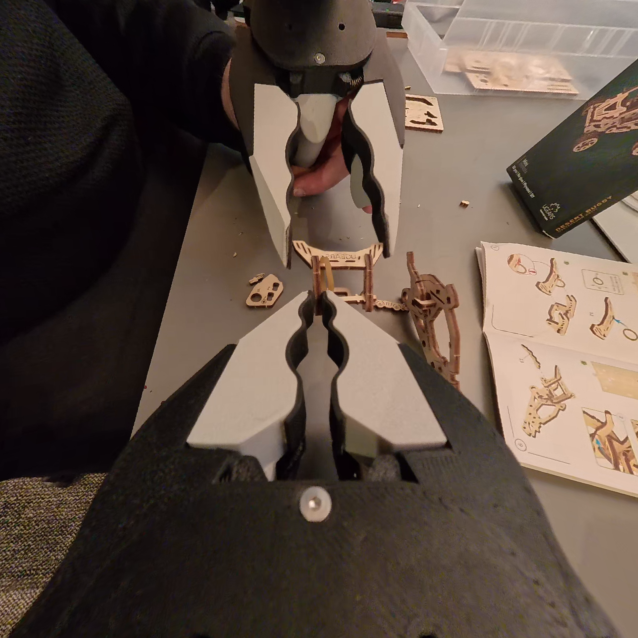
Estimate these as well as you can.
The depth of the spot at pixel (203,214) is twenty-four centimetres.
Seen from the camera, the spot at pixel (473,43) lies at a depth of thirty-five centimetres.
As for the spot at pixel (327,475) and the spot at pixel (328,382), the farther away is the spot at pixel (328,382).
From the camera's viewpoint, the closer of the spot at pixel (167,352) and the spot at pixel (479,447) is the spot at pixel (479,447).
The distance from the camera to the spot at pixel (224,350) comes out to nine centimetres.
